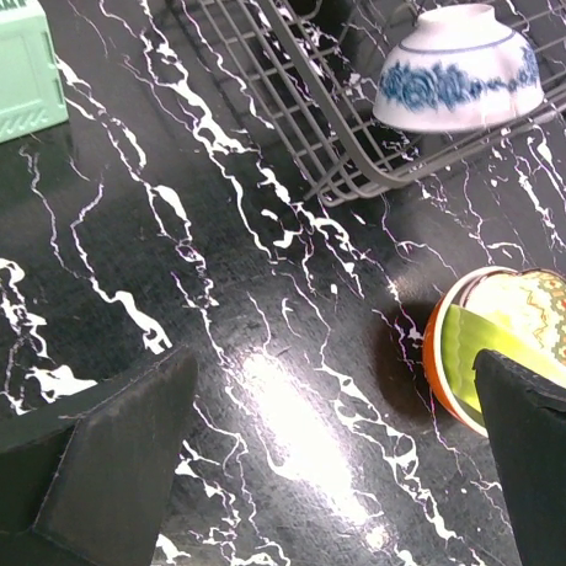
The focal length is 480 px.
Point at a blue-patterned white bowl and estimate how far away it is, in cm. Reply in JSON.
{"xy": [463, 73], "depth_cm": 28.8}
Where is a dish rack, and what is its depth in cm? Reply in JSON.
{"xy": [263, 46], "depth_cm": 33.1}
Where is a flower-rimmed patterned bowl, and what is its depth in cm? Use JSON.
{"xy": [510, 313], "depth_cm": 34.6}
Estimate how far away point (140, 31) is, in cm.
32.1
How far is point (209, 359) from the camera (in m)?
0.296
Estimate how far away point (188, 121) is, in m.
0.322
